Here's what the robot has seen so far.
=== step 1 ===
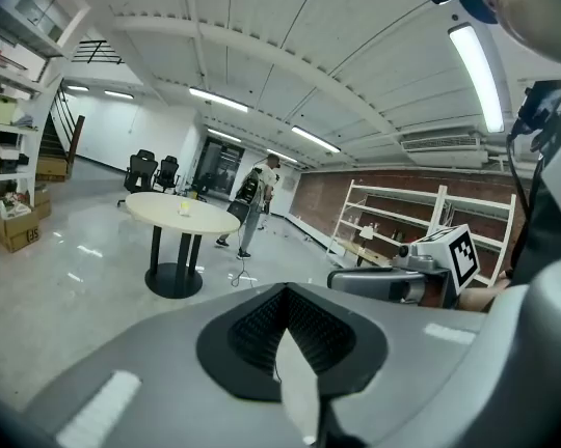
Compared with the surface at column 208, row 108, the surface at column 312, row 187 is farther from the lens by 2.59 metres.
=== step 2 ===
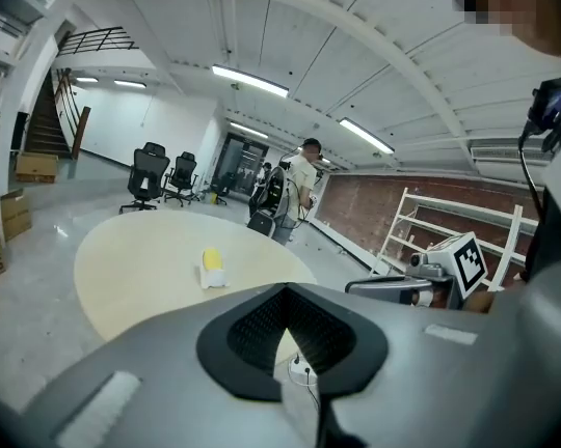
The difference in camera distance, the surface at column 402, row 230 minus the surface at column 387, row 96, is 1.26 metres.
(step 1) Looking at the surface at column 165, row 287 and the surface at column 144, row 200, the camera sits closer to the surface at column 144, row 200.
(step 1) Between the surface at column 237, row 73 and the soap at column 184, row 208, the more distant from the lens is the surface at column 237, row 73.
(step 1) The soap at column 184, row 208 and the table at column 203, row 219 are 0.18 metres apart.
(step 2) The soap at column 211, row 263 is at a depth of 0.48 metres.
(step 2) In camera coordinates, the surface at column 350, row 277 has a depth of 2.97 metres.
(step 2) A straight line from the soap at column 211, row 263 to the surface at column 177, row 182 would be 3.67 metres long.
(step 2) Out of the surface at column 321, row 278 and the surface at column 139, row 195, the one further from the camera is the surface at column 321, row 278.
